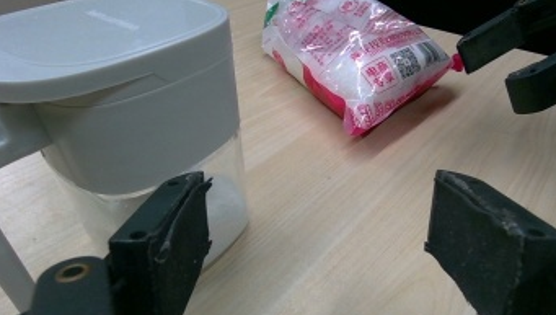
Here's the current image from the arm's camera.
nearer of the jug @ x=110, y=95 and the spot at pixel x=229, y=0 - The jug @ x=110, y=95.
more remote of the spot at pixel x=74, y=20 and the spot at pixel x=44, y=100 - The spot at pixel x=74, y=20.
the jug @ x=110, y=95 → the spot at pixel x=44, y=100 length - 1.6cm.
more remote of the spot at pixel x=216, y=247 and the spot at pixel x=543, y=155 - The spot at pixel x=543, y=155.
proximity winner the spot at pixel x=317, y=5 vs the spot at pixel x=436, y=286 - The spot at pixel x=436, y=286.
the spot at pixel x=317, y=5 to the spot at pixel x=216, y=247 straight line - 26.2cm.
